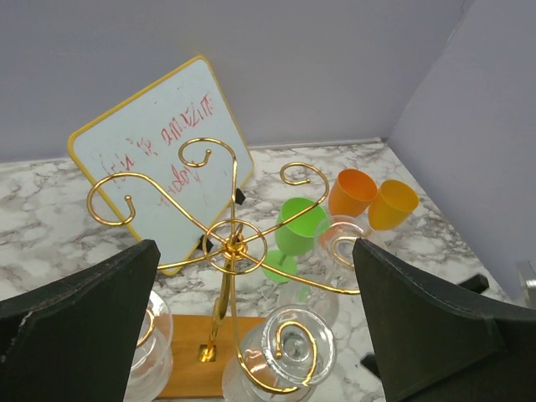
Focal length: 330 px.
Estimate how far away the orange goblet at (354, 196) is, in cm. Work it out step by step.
Real size ≈ 7.5 cm
Endpoints: (333, 186), (370, 204)
Size in the image = √((370 - 333)² + (204 - 186)²) = 41 px
Distance from the camera = focal length × real size / size in the image = 330 × 7.5 / 41 = 60.4 cm
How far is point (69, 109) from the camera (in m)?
0.637
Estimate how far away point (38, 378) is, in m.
0.072
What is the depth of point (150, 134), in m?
0.541
